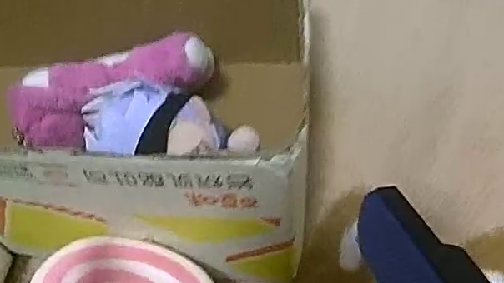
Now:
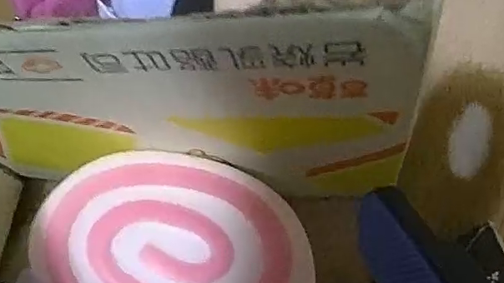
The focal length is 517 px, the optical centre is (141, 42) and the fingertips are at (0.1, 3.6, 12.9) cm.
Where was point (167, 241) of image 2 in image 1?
out of view
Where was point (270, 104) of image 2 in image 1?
[197, 209]
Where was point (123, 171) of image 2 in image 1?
[97, 249]
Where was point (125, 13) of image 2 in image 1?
[105, 142]
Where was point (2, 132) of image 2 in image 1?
[8, 216]
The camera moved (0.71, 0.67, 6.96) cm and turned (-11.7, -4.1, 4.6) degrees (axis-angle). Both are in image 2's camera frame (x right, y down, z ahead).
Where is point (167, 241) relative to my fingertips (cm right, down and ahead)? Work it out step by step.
Match in image 1: out of view, so can't triangulate
Depth by eye ≈ 12.8 cm
Right of the camera ≈ 0.7 cm
Down from the camera ≈ 5.2 cm
From the fingertips = (right, down, depth) − fingertips = (0.7, 5.2, 12.8) − (0.1, 3.6, 12.9) = (0.6, 1.6, -0.1) cm
Between the fingers? maybe
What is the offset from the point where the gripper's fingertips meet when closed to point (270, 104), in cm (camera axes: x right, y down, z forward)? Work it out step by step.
Match in image 1: (197, 209)
Lens distortion: small
With the camera's turn undone = (197, 209) rotated by (11.7, 4.1, -4.6) degrees = (240, 93)
Shift in x = 240 − 270 = -30 px
Pixels from centre = 240 − 141 = 99 px
Depth = (focal length × move right − pixels from centre × move ahead) / shift = (517 × 0.71 − 99 × 6.96) / (-30) = (367.07 − 689.04) / (-30) = -321.97 / (-30) = 10.7 cm
Right of the camera = (x − centre x) × depth / focal length = (270 − 141) × 10.7 / 517 = 2.7 cm
Down from the camera = (y − centre y) × depth / focal length = (104 − 42) × 10.7 / 517 = 1.3 cm
From the fingertips = (right, down, depth) − fingertips = (2.7, 1.3, 10.7) − (0.1, 3.6, 12.9) = (2.6, -2.3, -2.2) cm
Between the fingers? no
